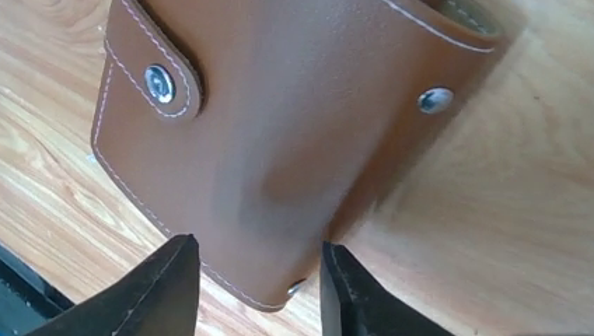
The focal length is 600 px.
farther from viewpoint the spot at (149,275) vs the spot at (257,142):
The spot at (257,142)
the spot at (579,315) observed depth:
12.9 cm
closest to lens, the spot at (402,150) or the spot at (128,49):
The spot at (402,150)
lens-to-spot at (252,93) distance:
13.3 cm
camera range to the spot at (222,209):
15.9 cm
